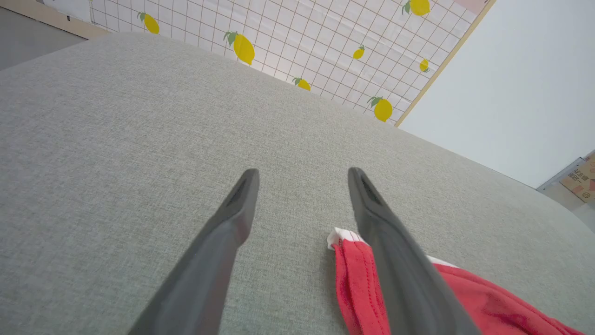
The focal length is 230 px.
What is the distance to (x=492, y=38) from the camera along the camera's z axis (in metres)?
0.795

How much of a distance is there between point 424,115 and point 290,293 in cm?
107.3

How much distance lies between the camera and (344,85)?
0.809 metres

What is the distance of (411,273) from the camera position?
62mm

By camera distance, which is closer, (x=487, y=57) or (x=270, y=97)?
(x=270, y=97)

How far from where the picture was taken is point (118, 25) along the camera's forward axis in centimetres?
74.3

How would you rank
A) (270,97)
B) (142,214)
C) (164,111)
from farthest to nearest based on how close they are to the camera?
(270,97)
(164,111)
(142,214)

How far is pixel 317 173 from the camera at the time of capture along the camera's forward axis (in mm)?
232

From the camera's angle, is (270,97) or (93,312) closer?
(93,312)

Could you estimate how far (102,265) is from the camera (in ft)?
0.392

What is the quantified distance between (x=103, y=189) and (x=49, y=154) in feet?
0.162

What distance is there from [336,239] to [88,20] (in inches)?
41.84

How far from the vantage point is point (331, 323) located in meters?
0.141

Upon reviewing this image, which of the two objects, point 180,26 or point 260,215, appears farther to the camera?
point 180,26

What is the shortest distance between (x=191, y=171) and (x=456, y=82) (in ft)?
3.525

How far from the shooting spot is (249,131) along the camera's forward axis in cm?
24.1

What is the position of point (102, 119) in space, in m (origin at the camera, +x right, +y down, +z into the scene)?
(-0.162, -0.033, 0.187)

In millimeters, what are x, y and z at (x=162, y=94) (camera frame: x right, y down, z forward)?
(-139, -68, 237)

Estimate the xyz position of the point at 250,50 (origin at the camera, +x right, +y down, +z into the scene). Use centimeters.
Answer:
(-15.3, -36.7, 76.6)

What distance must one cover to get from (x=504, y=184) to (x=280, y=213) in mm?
479

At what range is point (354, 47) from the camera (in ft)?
2.392

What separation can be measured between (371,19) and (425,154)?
510 millimetres

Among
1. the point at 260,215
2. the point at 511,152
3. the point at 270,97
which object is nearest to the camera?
the point at 260,215
